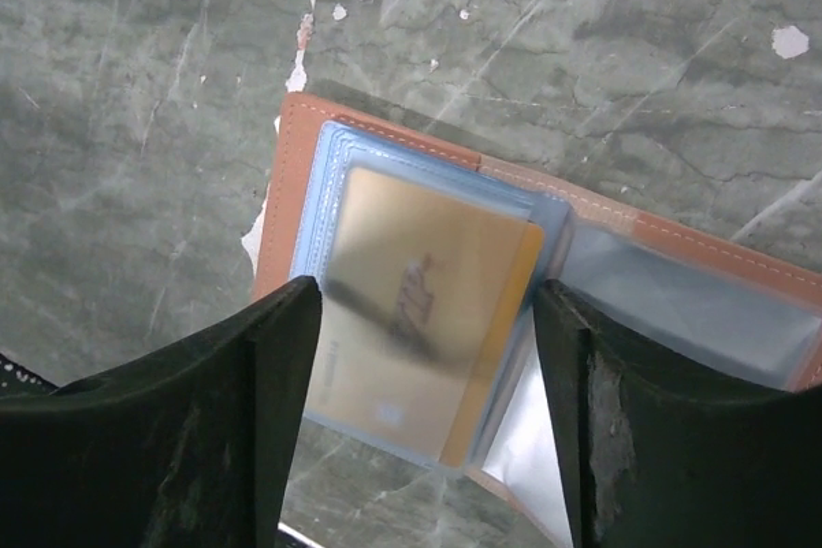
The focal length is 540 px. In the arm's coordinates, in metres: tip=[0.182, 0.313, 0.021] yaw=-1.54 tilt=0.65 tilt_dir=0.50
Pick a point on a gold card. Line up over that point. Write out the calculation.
Gold card: pixel (430, 269)
Spot straight below the gripper: (436, 285)
Gap right in the image ≈ -0.002 m
Gap up in the image ≈ 0.005 m
Image right, in the arm's axes = (cos(yaw), sin(yaw)) = (cos(-1.54), sin(-1.54)) = (0.031, -1.000)
Image up, in the arm's axes = (-sin(yaw), cos(yaw)) = (1.000, 0.031)
Move = gap right × image right + gap up × image up = -0.002 × (0.031, -1.000) + 0.005 × (1.000, 0.031) = (0.005, 0.002) m
Goal = tip + move = (0.182, 0.313) + (0.005, 0.002) = (0.187, 0.315) m
Distance to move = √(0.005² + 0.002²) = 0.005 m
Lined up before the move (within 0.02 m)? 0.005 < 0.02, so yes
